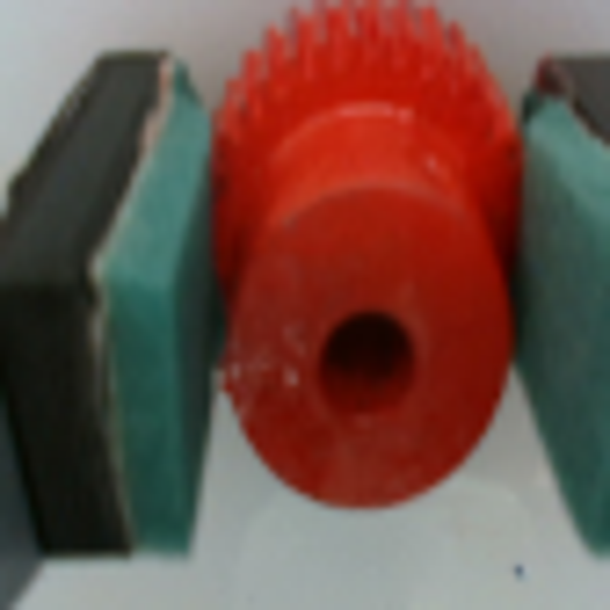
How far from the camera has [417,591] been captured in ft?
0.88

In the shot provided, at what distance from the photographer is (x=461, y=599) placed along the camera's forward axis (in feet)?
0.88

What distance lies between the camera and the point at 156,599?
0.879 ft

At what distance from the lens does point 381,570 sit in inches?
10.40

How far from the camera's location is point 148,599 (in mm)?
268

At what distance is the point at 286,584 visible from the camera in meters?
0.27

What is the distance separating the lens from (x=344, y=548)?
0.26m
